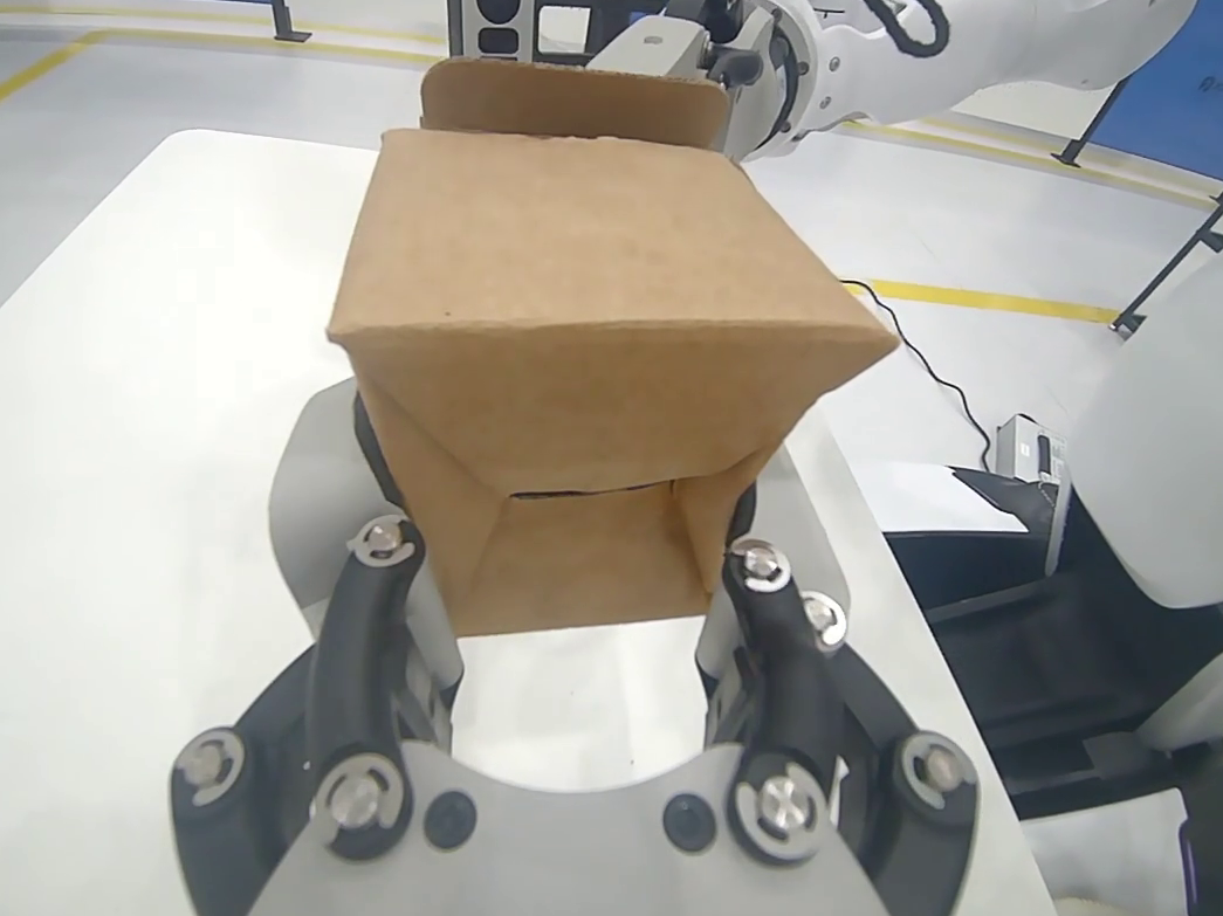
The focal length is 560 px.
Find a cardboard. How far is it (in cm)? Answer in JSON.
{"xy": [585, 332], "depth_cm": 7.2}
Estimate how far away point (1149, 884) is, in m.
0.431
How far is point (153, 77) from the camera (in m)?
2.075
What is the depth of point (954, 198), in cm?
241.8
